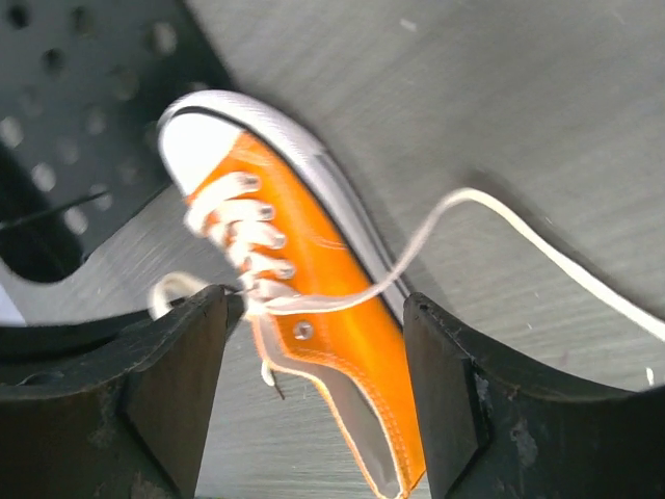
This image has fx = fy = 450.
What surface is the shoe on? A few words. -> A flat grey surface
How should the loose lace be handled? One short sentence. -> Grip it near its free end and pull gently, keeping it from snagging on the gripper.
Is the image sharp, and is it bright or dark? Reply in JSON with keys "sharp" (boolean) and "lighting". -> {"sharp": false, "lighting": "bright"}
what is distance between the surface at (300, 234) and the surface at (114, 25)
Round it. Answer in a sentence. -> My estimate is 19 centimeters.
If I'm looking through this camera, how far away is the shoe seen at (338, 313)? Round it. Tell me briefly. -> 23 centimeters from the camera.
